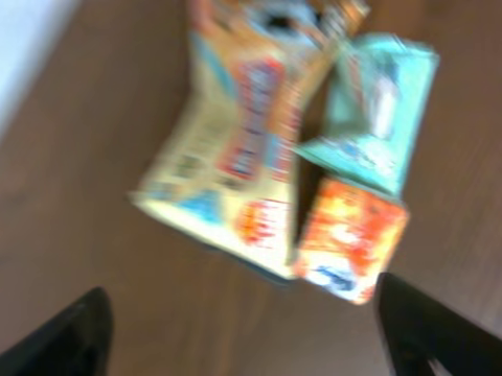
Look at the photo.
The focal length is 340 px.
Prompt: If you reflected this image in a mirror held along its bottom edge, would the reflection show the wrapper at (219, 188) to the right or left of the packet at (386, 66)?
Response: Left.

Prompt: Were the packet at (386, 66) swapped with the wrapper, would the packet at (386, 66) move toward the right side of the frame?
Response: No.

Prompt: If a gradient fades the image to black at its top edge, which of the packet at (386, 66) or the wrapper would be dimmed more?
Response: The packet.

